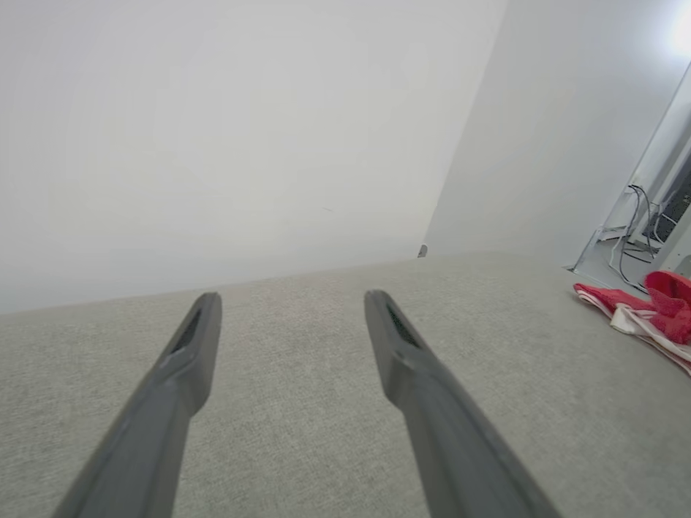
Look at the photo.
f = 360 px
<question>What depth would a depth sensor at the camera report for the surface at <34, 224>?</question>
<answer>33.3 centimetres.</answer>
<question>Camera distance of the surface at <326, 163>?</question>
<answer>52.9 centimetres.</answer>
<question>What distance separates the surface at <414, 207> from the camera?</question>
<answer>69.5 centimetres.</answer>
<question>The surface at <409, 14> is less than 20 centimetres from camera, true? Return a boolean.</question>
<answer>False</answer>
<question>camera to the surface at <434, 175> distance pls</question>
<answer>68.8 centimetres.</answer>
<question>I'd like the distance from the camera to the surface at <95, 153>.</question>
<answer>34.1 centimetres.</answer>
